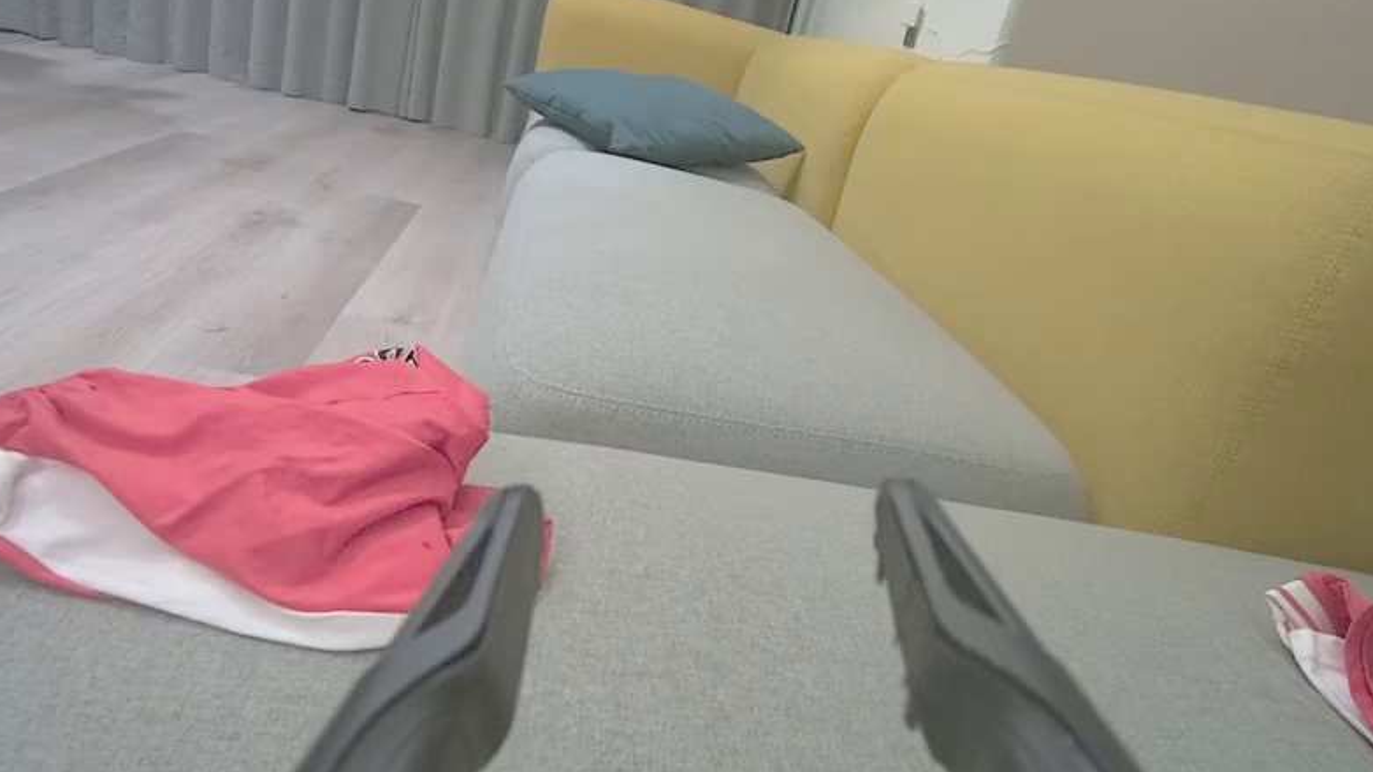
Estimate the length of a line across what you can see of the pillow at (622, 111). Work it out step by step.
Real span ≈ 64.0 cm
Edge pixels: (508, 88), (799, 147)
Apparent span = sqrt((799 - 508)^2 + (147 - 88)^2) = 297 px
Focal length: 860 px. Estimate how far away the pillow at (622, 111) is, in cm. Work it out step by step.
Depth = focal length * real span / apparent span = 860 * 64.0 / 297 = 185.3 cm
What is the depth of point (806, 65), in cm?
208.8
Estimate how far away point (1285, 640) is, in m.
0.450
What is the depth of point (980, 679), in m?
0.076
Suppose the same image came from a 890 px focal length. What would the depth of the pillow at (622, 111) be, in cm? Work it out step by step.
Depth = focal length * real span / apparent span = 890 * 64.0 / 297 = 191.8 cm
